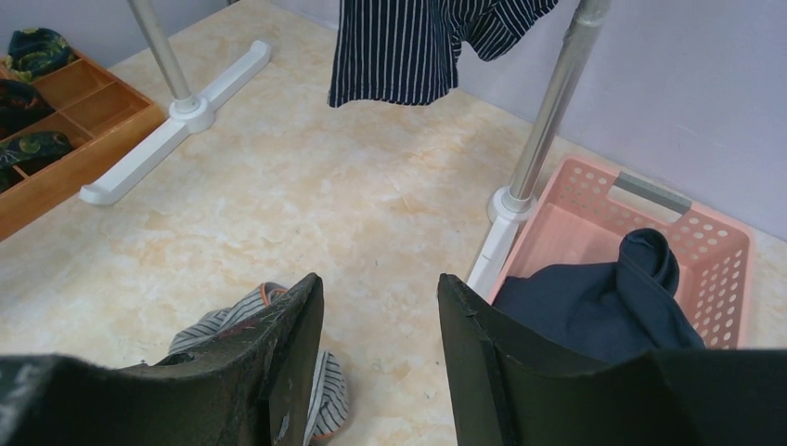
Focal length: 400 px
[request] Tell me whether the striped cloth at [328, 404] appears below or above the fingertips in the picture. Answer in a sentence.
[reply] The striped cloth at [328, 404] appears below the fingertips in the picture.
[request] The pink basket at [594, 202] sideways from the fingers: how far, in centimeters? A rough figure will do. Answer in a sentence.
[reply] Measured sideways from the fingers, the position of the pink basket at [594, 202] is 25 cm right.
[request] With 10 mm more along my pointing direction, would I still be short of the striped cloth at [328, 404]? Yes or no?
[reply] Yes.
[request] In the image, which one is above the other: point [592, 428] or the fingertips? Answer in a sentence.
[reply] In the image, the fingertips are above point [592, 428].
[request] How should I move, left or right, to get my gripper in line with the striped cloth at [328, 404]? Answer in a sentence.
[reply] In this image, the striped cloth at [328, 404] sits on the gripper's left.
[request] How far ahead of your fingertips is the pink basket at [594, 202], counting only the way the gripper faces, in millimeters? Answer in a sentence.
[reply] Counting only the direction the gripper points, the pink basket at [594, 202] is ahead of the jaw tips by 258 mm.
